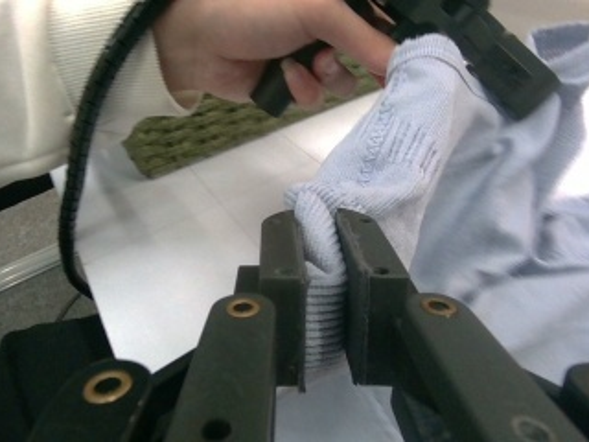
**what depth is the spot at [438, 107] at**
Relative to the camera, the spot at [438, 107] sits at a depth of 125 mm.

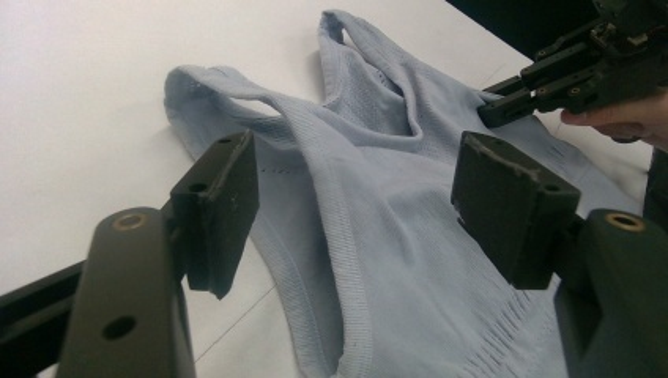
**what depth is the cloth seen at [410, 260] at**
Relative to the camera, the cloth seen at [410, 260] sits at a depth of 201 mm.

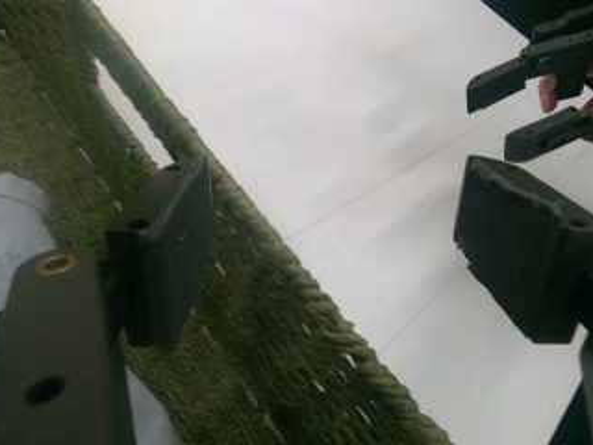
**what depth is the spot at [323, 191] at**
Relative to the camera, the spot at [323, 191] sits at a depth of 301 mm.

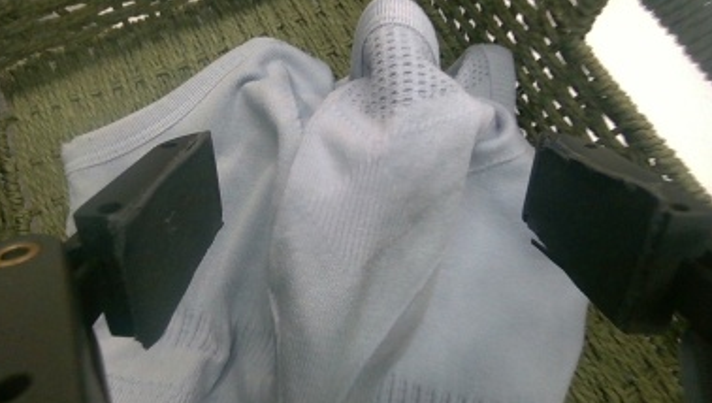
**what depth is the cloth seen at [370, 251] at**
Relative to the camera, the cloth seen at [370, 251] sits at a depth of 115 mm.

